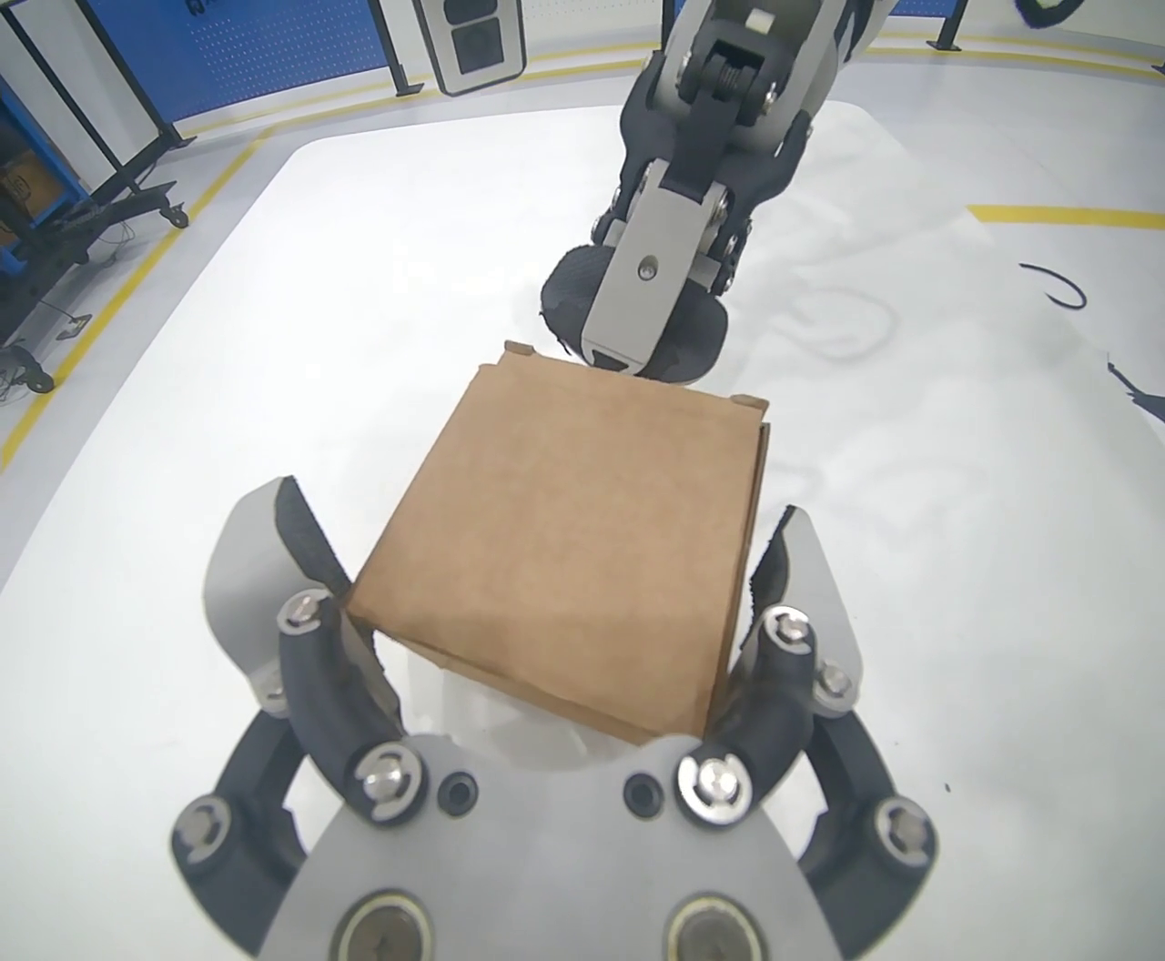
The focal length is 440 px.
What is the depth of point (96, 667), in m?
0.17
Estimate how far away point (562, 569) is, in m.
0.09
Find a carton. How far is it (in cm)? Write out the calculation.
Location: (582, 548)
Edges: (397, 507), (741, 582)
Size in the image = sqrt((741 - 397)**2 + (582 - 507)**2) = 352 px
Real size ~ 8.0 cm
Depth = focal length * real size / size in the image = 440 * 8.0 / 352 = 10.0 cm
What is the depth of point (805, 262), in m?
0.28
